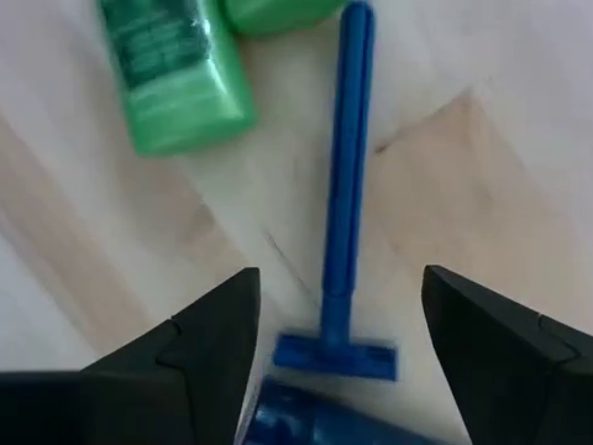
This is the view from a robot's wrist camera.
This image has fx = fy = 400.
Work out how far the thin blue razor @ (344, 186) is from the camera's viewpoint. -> about 116 millimeters
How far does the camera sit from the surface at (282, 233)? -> about 135 millimeters
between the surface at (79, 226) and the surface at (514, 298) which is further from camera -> the surface at (79, 226)
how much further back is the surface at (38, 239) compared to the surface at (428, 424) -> about 20 millimeters
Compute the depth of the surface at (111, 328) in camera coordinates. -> about 155 millimeters
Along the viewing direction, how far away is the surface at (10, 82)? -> about 147 millimeters
